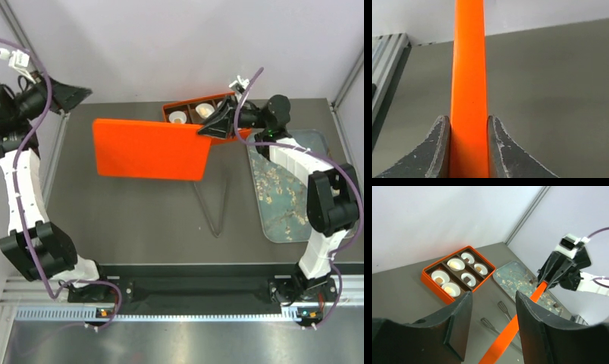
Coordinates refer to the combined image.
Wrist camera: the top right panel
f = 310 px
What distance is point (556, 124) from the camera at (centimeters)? 52.4
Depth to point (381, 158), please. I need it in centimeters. 54.3
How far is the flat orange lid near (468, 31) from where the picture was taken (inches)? 6.3
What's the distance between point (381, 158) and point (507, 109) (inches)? 9.6
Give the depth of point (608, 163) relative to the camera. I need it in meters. 0.454
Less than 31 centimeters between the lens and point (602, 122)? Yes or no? no
